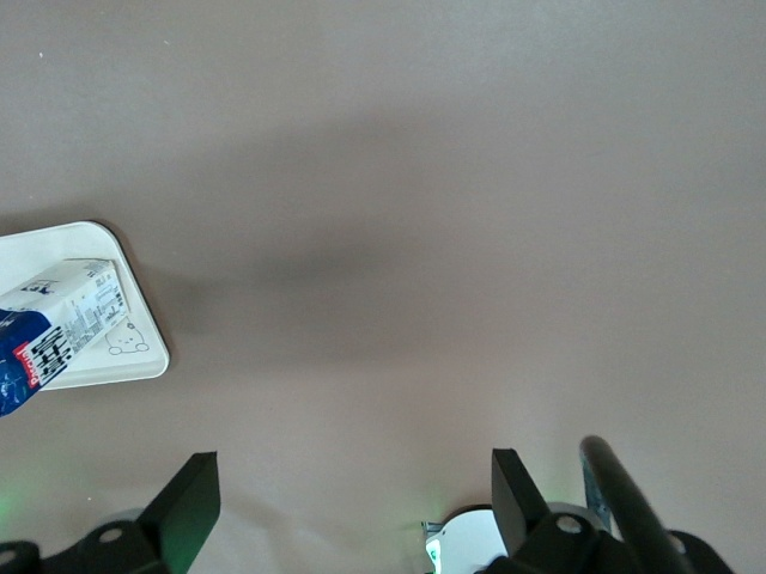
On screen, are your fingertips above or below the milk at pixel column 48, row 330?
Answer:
The fingertips appear below the milk at pixel column 48, row 330 in the image.
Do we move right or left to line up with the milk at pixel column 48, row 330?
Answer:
Going by the photo, left.
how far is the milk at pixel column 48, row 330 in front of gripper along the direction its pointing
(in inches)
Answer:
11.8 inches or so.
